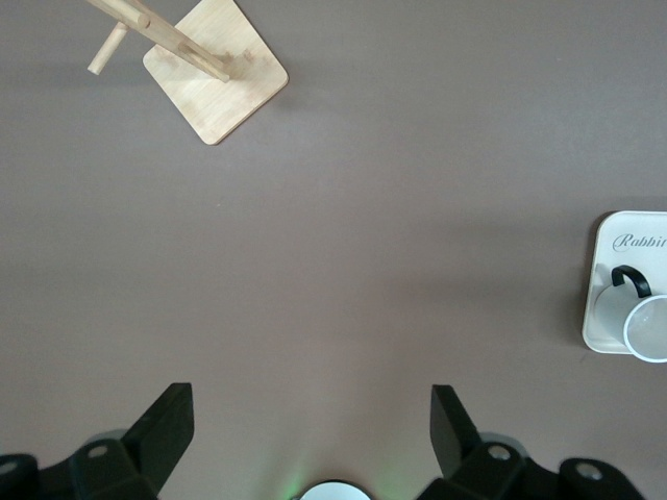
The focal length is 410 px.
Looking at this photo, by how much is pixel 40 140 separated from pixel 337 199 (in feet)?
1.593

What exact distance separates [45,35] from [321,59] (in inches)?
16.65

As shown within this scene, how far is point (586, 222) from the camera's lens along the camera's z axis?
596mm

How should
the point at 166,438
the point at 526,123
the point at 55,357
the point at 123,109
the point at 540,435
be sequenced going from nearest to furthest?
1. the point at 166,438
2. the point at 526,123
3. the point at 123,109
4. the point at 540,435
5. the point at 55,357

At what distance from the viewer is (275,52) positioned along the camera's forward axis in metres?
0.586

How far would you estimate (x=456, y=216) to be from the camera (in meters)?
0.610

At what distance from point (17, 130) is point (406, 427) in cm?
80.1

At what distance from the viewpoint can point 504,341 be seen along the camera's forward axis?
2.104ft

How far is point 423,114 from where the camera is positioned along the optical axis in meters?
0.586

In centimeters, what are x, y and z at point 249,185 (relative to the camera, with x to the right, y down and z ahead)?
(-13.5, -10.7, 62.7)

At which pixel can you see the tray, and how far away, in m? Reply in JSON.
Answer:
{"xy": [626, 224], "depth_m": 0.588}

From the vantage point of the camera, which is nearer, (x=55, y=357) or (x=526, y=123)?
(x=526, y=123)

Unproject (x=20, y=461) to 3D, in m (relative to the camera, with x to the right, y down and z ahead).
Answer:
(-0.079, 0.052, 0.100)

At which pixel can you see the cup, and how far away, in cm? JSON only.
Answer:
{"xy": [648, 323], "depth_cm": 59.5}

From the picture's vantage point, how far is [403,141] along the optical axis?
59.5 centimetres

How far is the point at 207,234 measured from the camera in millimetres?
648

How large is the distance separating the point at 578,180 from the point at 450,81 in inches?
9.31

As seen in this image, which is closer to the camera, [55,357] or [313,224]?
[313,224]

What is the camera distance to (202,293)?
668 millimetres
